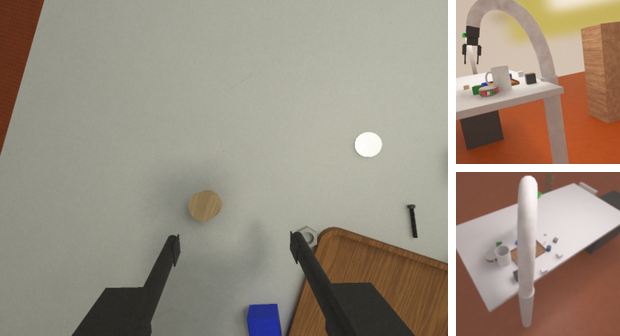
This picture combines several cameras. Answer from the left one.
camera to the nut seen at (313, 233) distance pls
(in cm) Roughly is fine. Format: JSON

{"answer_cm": 27}

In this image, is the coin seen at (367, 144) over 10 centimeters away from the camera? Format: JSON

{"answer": true}

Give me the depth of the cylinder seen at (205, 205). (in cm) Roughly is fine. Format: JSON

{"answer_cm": 28}

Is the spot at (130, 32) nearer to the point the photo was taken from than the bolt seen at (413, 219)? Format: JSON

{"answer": false}

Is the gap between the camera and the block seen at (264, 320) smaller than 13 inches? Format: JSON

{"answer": true}

